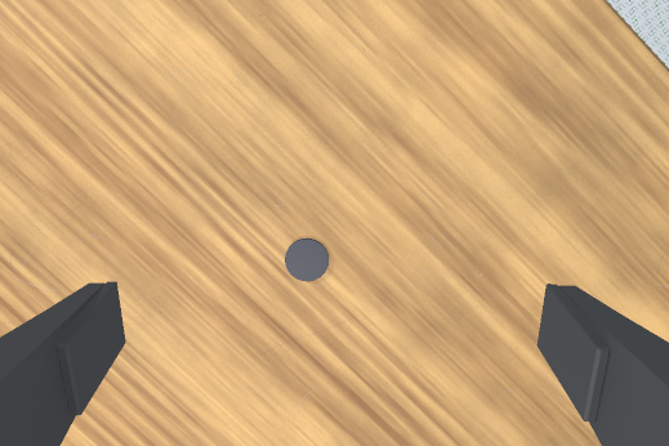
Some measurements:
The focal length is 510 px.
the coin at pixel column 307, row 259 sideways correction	left by 1 centimetre
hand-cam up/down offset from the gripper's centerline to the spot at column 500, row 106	up by 2 centimetres
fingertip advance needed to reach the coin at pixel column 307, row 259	13 centimetres
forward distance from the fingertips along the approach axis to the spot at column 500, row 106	14 centimetres
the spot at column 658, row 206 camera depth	24 centimetres
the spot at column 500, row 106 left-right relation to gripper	right
